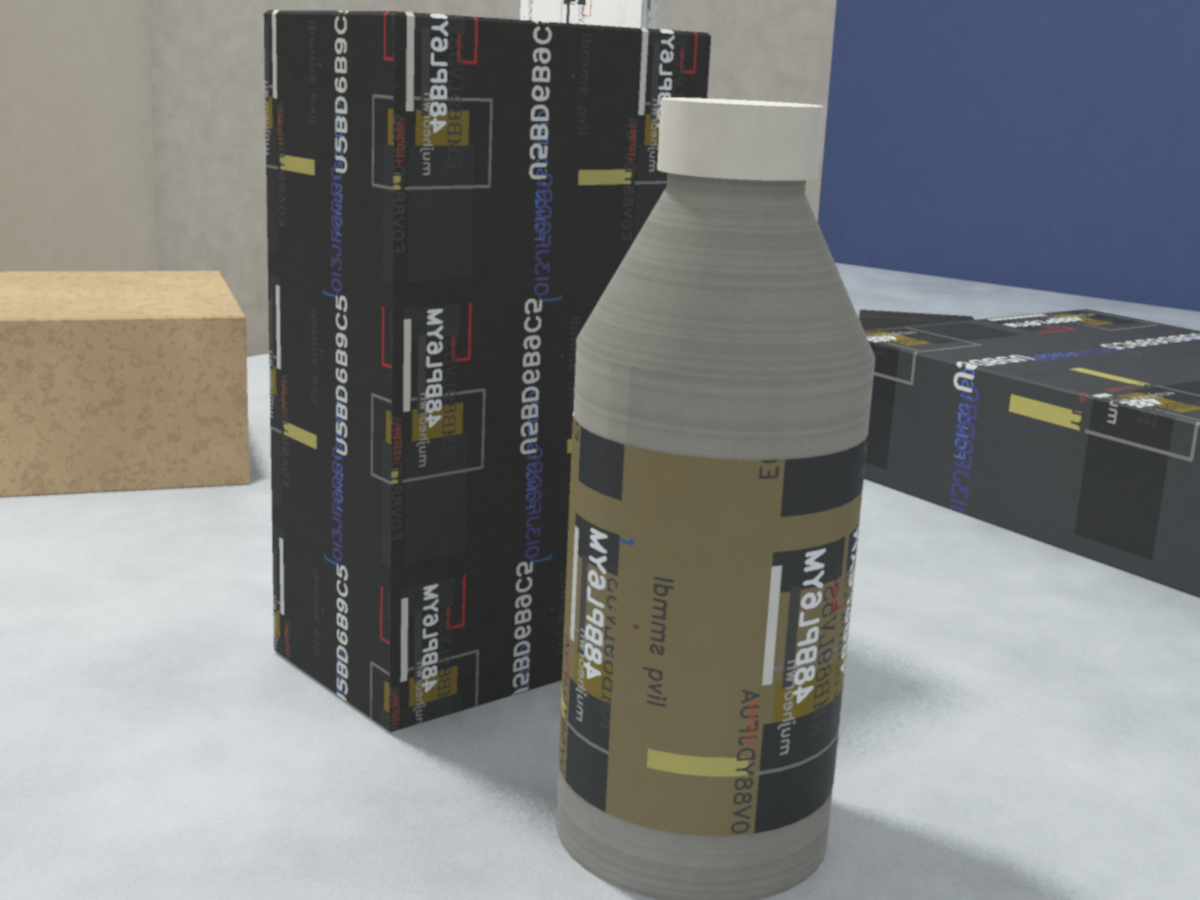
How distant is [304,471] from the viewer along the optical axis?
1.162 ft

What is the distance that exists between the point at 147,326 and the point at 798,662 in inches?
12.39

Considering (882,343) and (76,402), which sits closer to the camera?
(76,402)

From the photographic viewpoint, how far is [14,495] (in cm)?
50.0

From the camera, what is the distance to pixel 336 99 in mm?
318

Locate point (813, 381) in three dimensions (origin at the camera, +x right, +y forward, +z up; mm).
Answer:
(38, 252, 12)

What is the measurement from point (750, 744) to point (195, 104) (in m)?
4.573

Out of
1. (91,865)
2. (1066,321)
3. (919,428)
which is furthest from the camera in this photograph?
(1066,321)

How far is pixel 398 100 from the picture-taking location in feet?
0.988

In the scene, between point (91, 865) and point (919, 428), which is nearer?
point (91, 865)

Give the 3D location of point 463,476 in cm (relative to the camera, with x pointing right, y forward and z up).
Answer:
(-3.2, 33.6, -0.6)

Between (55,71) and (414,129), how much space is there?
13.684 feet

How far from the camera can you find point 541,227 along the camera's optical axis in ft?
1.094

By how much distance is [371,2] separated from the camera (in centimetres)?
426.4

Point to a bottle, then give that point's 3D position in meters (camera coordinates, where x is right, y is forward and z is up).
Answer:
[713, 523], at (0.020, 0.256, -0.013)

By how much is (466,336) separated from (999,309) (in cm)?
75.8

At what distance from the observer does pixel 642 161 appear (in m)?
0.349

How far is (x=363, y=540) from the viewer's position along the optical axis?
1.103 feet
